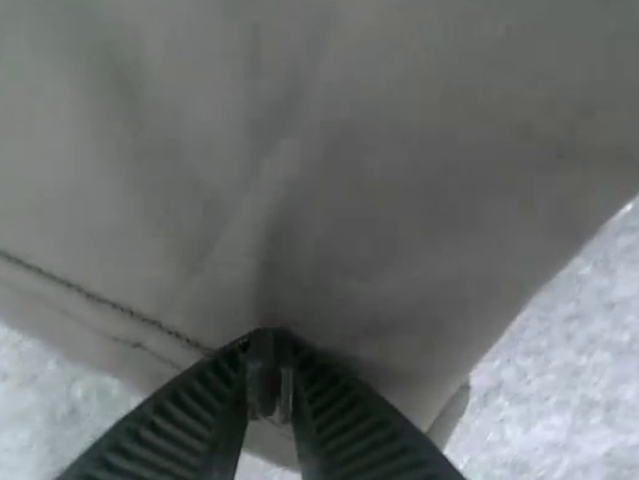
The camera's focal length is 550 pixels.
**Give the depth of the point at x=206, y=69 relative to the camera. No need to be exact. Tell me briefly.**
13 centimeters from the camera.

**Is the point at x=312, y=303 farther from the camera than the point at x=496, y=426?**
no

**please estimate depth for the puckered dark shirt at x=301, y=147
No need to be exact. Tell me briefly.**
Around 13 centimeters.

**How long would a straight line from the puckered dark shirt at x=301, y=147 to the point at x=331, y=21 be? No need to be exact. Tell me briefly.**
My estimate is 3 centimeters.

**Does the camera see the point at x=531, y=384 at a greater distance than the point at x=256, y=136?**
yes

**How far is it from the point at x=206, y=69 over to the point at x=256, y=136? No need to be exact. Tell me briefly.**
Roughly 2 centimeters.

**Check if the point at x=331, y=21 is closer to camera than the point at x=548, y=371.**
yes

